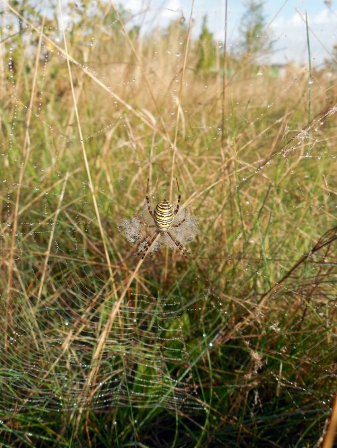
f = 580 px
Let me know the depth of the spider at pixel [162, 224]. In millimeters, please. 263 mm
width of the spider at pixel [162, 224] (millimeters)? 17 mm
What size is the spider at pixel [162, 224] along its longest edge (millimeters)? 40 mm
